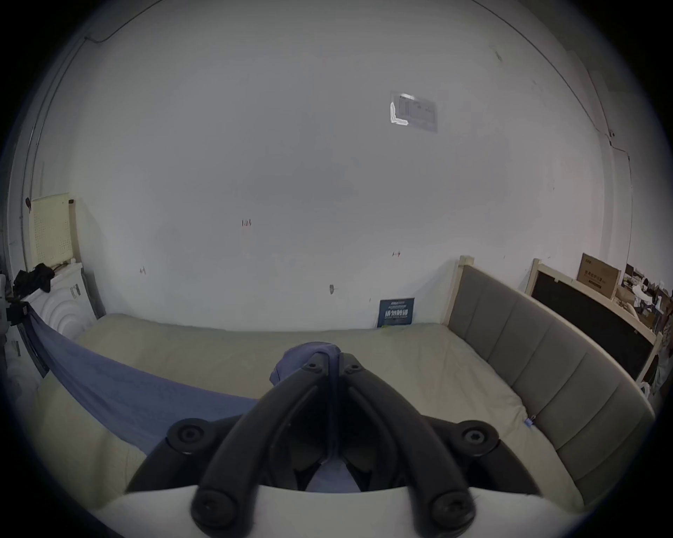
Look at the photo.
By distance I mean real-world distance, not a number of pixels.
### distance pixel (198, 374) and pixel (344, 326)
648 mm

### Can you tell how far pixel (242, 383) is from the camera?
522 mm

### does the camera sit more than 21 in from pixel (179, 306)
yes

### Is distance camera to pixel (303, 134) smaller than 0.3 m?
no

